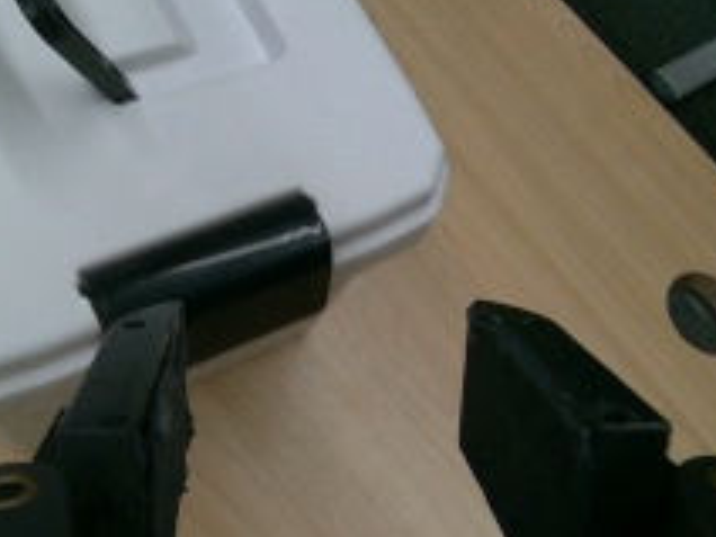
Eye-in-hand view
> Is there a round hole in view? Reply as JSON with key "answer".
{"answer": "yes"}
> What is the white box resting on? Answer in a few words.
A wood-grain surface
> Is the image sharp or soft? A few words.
Somewhat soft and blurry
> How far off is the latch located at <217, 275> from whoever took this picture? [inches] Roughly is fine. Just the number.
8
